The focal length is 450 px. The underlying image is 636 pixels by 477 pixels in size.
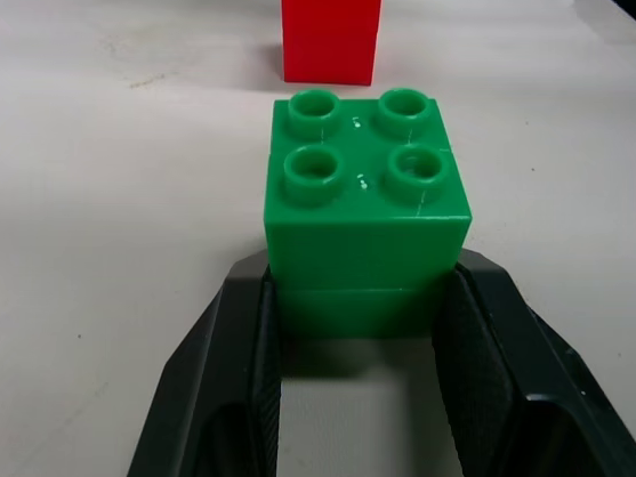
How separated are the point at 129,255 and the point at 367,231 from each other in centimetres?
6.6

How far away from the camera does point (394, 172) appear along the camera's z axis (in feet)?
0.243

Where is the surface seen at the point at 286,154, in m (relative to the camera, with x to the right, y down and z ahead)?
(-0.006, -0.016, 0.083)

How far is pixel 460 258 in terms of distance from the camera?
88 mm

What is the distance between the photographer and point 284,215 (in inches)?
2.89

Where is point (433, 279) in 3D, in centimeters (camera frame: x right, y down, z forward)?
(2.1, 0.7, 8.4)

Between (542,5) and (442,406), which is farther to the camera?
(542,5)

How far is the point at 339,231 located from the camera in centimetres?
7.4

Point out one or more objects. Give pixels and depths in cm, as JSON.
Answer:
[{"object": "cube", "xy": [363, 207], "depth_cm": 7.4}]

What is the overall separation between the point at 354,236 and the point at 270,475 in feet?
0.134

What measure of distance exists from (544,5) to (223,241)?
20.3cm

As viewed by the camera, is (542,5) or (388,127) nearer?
(388,127)

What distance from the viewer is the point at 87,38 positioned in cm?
18.1

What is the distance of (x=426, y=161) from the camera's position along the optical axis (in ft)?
0.260

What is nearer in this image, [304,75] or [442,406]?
[442,406]

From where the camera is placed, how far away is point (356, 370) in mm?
89

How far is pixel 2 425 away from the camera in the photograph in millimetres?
85

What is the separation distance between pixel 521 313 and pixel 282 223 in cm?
4.0
